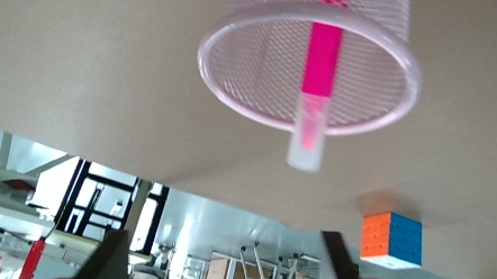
The pink marker located at [323, 41]: how far in front of the fingers, along the direction the hand points? Roughly is fine. Answer in a sentence.
The approach-axis offset between the TCP and the pink marker located at [323, 41] is 48 mm.

How far apart sideways are the gripper tips and the pink marker located at [323, 41], and in what direction? Roughly is fine. Answer in a sentence.
Measured left/right from the fingertips, the pink marker located at [323, 41] sits 43 mm right.

Before approaching the pink cup located at [312, 1], how far must I move horizontally and vertically to be lined up? Roughly is fine. Answer in a sentence.
Lining up the fingers on the pink cup located at [312, 1] means moving them 30 mm right and 91 mm up.

What vertical jog, in the tool frame, puts the fingertips in line with the pink marker located at [323, 41]? Roughly is fine. Answer in a sentence.
From the hand camera's perspective, the pink marker located at [323, 41] is offset from the gripper centerline by 79 mm up.

